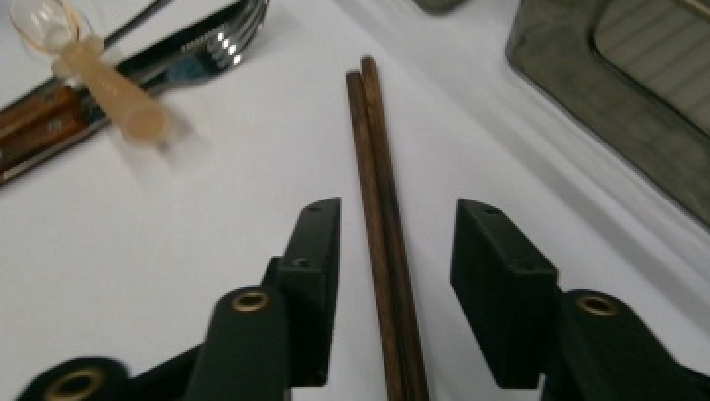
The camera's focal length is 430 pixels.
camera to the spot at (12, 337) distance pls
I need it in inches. 6.1 inches
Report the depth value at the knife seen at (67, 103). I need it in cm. 19.4 centimeters
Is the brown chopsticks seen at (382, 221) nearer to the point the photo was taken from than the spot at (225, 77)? yes
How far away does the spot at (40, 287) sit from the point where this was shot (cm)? 16.2 centimeters
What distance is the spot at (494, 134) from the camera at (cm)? 17.5 centimeters
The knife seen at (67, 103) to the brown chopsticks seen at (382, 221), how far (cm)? 15.4 centimeters
